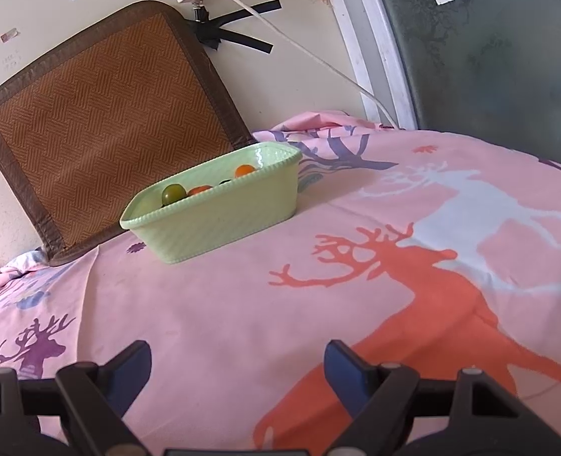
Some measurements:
Camera-wise, the point at 463,46 or the point at 384,283, which is closer?
=> The point at 384,283
Camera-wise, the point at 76,208 or the point at 379,310, which is closer?
=> The point at 379,310
Camera-wise, the point at 341,195 or the point at 342,422, which is closer?
=> The point at 342,422
The point at 345,31 is how far from the camera? (in inches)
=> 24.6 in
I'm wondering how far the point at 463,46 is from the point at 384,283. (in inches)
=> 16.3 in
Tell me how far it is between the point at 342,422 and the point at 76,208. (in inches)
=> 21.4 in
